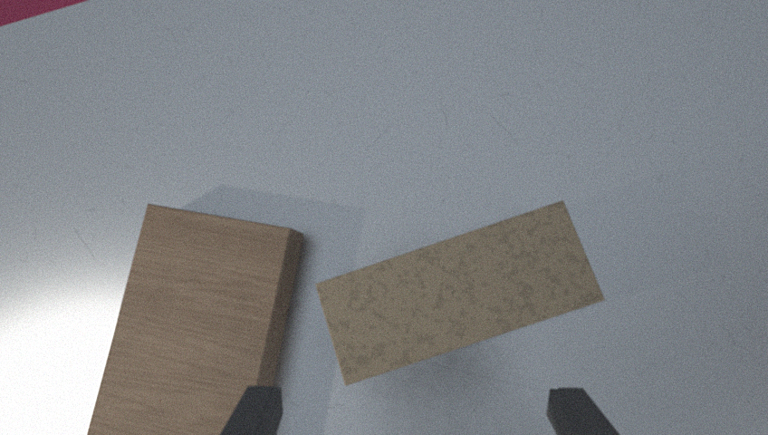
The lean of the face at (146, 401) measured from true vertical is 90 degrees.
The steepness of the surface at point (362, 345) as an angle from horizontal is 0 degrees.
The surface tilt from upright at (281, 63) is 90 degrees.
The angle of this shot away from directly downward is 10 degrees.
